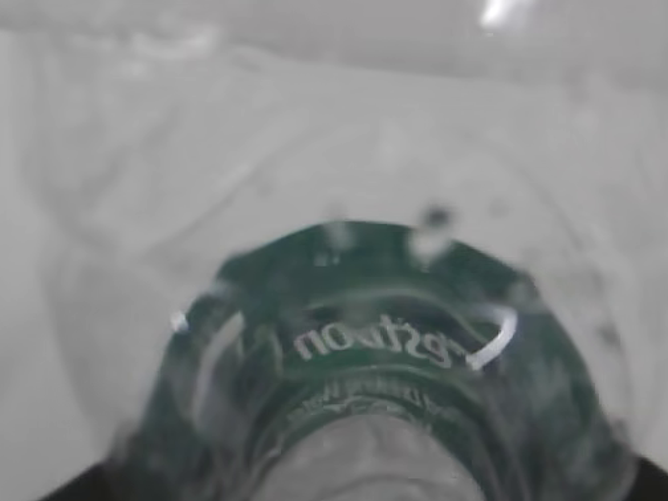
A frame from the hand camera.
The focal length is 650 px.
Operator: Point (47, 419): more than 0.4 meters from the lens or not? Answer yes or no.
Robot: No
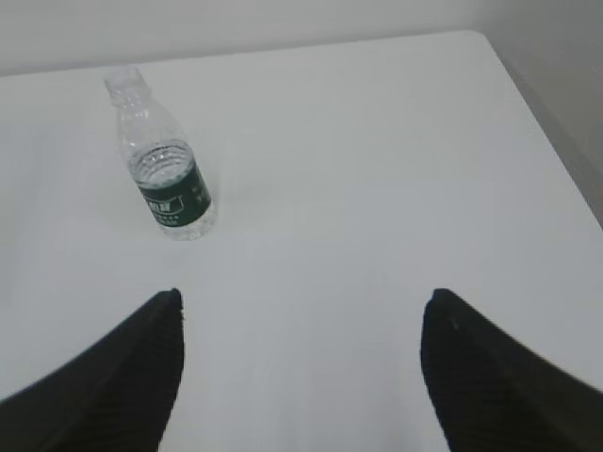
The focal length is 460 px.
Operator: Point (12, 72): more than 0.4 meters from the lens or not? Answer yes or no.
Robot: Yes
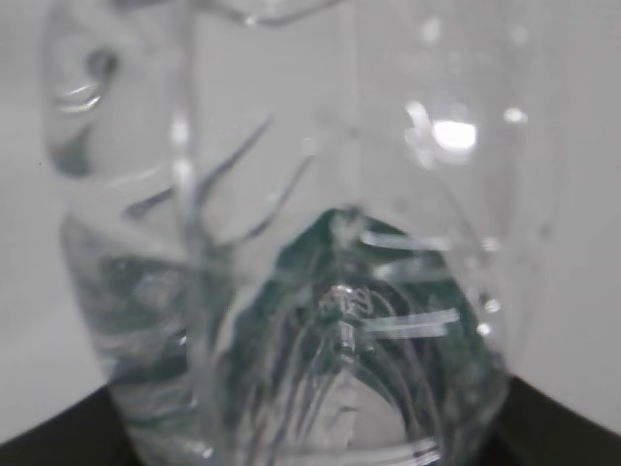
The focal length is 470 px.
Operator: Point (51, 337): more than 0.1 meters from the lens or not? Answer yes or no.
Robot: Yes
